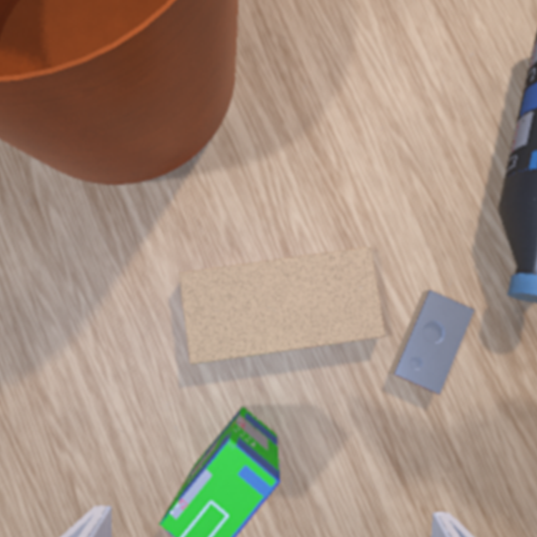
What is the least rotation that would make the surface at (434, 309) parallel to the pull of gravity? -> Approximately 89 degrees.
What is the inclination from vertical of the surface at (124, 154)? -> Approximately 5 degrees.
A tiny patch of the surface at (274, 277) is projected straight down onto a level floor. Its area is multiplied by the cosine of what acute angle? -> Approximately 0 degrees.
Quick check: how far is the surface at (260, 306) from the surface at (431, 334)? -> Approximately 12.5 centimetres.
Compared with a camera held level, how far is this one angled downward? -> Approximately 82 degrees.
